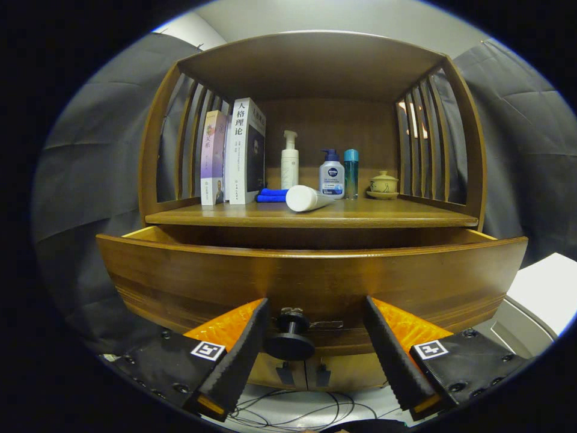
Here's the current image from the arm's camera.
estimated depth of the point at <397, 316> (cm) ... 9.5
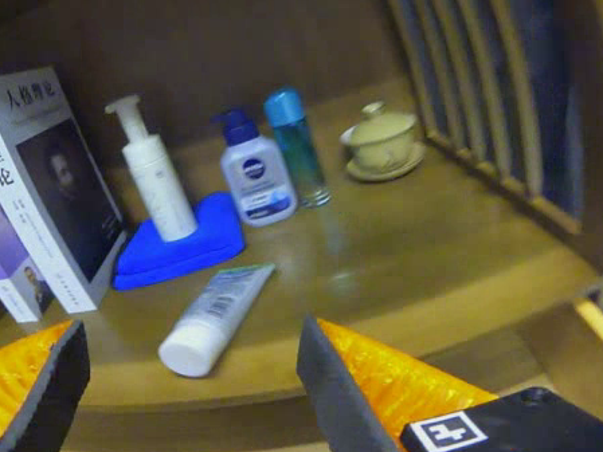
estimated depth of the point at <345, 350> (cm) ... 13.3
